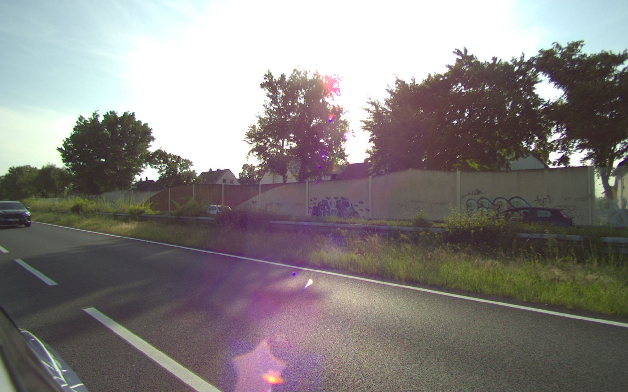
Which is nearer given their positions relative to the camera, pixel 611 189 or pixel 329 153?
pixel 611 189

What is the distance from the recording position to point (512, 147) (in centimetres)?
2156

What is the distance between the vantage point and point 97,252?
9588 millimetres

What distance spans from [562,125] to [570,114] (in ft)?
14.3

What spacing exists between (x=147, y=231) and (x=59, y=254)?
542cm

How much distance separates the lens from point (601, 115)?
17057 millimetres

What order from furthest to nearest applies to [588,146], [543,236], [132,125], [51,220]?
[132,125], [51,220], [588,146], [543,236]

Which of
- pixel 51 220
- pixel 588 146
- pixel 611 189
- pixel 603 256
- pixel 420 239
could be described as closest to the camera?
pixel 603 256

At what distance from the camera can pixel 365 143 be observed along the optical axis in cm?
2280

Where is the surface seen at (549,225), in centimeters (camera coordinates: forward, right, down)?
(703, 518, 65)

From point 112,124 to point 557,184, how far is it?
71.7m

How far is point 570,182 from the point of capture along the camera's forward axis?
52.7 ft

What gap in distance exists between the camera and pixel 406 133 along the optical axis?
2336cm

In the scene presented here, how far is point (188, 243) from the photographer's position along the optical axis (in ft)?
37.1

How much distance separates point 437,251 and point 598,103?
15.7 meters

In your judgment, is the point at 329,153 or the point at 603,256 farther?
the point at 329,153

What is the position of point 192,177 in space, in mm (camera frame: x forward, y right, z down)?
(48952, -17464, -2511)

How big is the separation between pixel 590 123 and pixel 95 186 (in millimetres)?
84776

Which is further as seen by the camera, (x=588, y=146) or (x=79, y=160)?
(x=79, y=160)

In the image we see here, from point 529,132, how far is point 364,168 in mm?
31568

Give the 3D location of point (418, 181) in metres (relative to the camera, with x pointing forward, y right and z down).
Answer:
(21.10, 7.08, -0.85)

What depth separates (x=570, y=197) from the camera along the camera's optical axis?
16.1 meters

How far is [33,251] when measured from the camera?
10.0 metres
